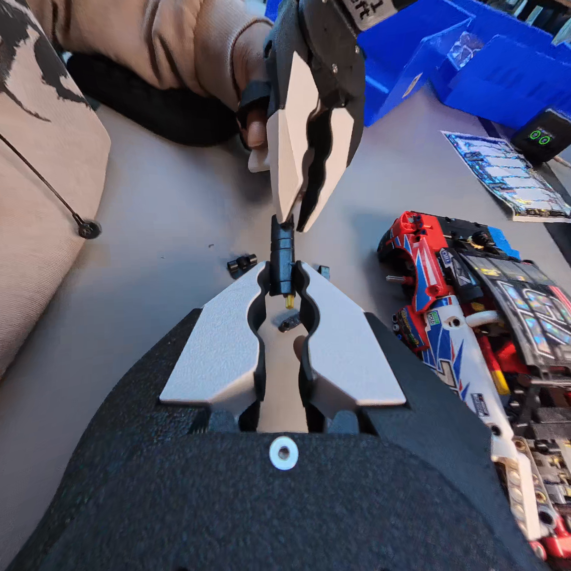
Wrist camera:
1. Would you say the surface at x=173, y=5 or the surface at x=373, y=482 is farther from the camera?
The surface at x=173, y=5.
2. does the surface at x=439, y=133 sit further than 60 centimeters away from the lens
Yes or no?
No.
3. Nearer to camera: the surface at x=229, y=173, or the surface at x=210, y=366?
The surface at x=210, y=366.
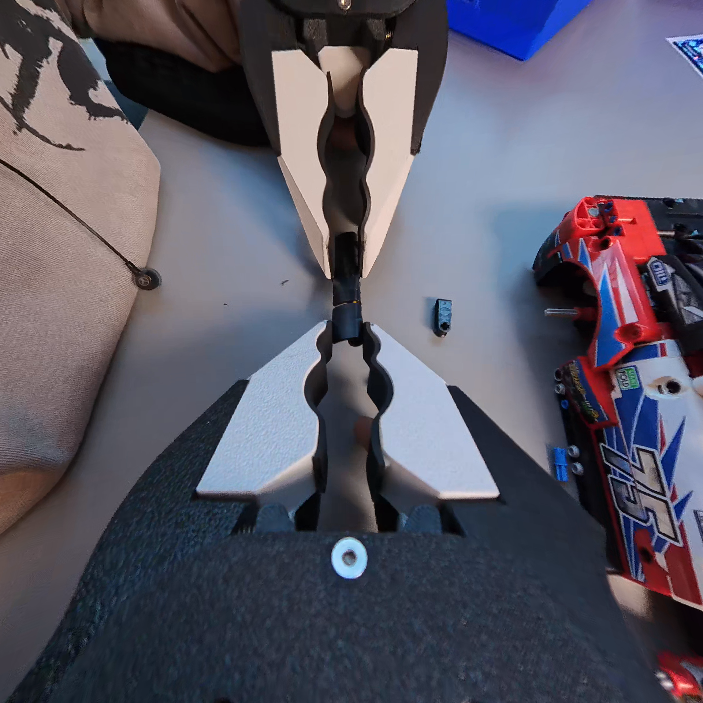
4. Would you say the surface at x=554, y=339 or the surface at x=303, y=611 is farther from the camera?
The surface at x=554, y=339.
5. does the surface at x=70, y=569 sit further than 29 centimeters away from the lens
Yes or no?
No.
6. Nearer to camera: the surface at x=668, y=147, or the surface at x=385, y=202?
The surface at x=385, y=202.
